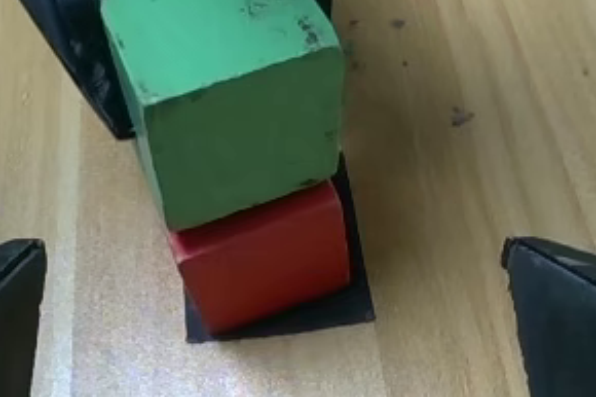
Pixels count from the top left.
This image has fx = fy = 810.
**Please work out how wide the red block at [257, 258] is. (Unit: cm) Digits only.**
4.0

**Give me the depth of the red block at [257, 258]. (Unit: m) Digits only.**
0.189

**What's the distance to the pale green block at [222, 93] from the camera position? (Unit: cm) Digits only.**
15.3

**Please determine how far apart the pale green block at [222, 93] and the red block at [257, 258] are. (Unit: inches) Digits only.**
1.9

